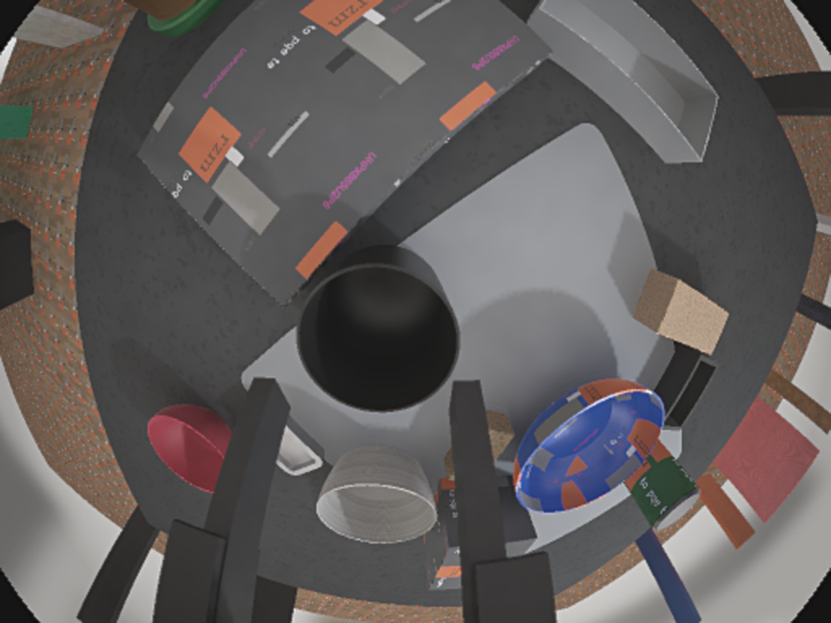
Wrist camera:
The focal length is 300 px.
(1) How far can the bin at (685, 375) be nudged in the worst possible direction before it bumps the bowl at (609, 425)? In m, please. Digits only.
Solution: 0.022
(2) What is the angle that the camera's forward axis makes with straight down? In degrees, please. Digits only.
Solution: 20
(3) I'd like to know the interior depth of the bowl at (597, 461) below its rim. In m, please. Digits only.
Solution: 0.053
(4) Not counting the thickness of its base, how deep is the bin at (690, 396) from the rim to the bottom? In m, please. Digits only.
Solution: 0.029
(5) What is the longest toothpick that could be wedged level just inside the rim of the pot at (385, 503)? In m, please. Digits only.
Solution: 0.106
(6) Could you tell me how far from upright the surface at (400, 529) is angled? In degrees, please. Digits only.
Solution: 7
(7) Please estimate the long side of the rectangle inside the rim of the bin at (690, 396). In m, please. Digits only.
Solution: 0.084
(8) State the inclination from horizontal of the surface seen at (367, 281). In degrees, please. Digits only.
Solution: 0
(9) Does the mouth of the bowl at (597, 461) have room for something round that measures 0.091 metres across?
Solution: Yes
